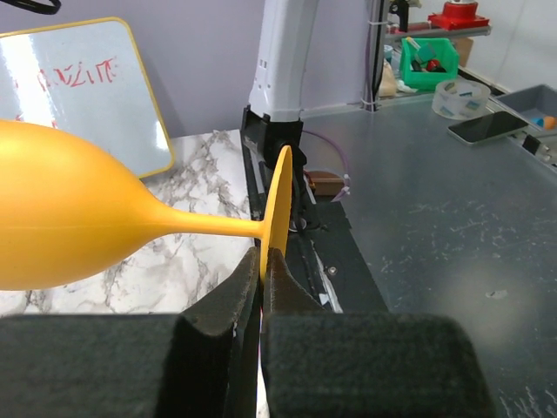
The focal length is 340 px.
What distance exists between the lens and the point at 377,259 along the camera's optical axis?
0.461 metres

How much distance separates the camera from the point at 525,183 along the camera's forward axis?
0.566 meters

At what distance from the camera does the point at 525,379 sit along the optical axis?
1.103 feet

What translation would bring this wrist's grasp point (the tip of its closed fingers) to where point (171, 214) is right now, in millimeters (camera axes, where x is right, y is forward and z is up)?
(-43, 3, 18)

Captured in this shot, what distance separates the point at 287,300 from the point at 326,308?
1.122ft

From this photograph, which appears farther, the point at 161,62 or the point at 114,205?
the point at 161,62

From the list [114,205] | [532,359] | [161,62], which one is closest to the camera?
[114,205]

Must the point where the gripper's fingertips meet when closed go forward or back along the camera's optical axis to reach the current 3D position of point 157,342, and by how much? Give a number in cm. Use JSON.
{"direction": "back", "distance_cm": 11.5}

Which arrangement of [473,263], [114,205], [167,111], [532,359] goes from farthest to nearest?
[167,111] > [473,263] > [532,359] > [114,205]

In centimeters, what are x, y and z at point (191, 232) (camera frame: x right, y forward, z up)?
(-4.0, 15.4, -0.8)

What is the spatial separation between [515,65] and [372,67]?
2.407m

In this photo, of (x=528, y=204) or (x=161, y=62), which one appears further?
(x=161, y=62)

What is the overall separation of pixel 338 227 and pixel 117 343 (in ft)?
1.599

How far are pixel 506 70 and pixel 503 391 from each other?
293.8cm

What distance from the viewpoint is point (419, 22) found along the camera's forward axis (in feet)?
4.174

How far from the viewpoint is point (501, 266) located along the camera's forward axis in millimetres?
442

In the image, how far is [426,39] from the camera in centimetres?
92.4

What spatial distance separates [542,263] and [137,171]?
0.635 meters

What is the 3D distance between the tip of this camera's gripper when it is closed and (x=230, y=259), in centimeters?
33.9

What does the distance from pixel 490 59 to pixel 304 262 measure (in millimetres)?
3013

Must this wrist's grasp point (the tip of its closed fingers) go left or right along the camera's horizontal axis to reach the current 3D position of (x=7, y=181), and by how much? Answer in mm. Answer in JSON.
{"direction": "left", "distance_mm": 96}

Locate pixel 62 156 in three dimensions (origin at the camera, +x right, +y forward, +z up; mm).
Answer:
(-90, 138, 23)

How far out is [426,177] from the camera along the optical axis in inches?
23.32

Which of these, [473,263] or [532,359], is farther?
[473,263]

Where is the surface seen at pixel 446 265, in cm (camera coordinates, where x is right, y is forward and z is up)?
(21.9, 44.8, -6.9)

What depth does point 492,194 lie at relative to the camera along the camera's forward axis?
0.549 meters

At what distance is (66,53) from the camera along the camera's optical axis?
568mm
